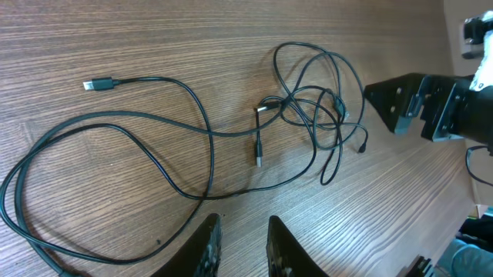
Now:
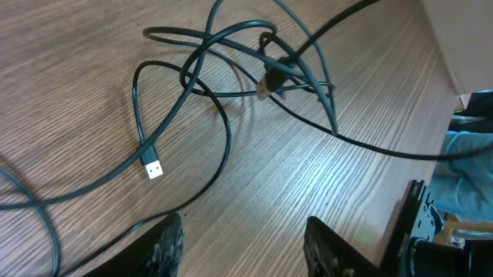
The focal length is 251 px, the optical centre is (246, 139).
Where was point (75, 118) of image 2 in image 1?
[242, 113]
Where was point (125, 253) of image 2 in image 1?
on the gripper
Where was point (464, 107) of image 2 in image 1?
[479, 216]
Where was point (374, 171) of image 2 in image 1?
[393, 233]
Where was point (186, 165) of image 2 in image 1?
[283, 166]
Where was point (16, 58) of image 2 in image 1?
[229, 71]
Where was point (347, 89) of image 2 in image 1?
[390, 161]
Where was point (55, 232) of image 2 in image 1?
[212, 174]
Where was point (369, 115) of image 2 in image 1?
[400, 186]
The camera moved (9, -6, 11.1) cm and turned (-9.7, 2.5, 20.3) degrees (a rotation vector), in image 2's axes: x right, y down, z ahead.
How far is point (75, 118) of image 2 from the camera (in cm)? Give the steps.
Same point in image 1: (242, 113)
Lens distortion: small
With the camera's turn undone = (242, 113) rotated by (9.7, -2.5, -20.3) degrees = (214, 75)
Shift in x = 214 − 75 = 139 px
Pixels from centre = 214 − 246 = -32 px
Depth = (focal length × move right − pixels from centre × move ahead) / shift = (251 × 9 − (-32) × 11.1) / 139 = (2259 − (-355.2)) / 139 = 2614.2 / 139 = 18.8 cm
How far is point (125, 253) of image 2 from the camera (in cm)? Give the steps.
Same point in image 1: it moves with the camera, so can't triangulate
Depth ≈ 6.2 cm
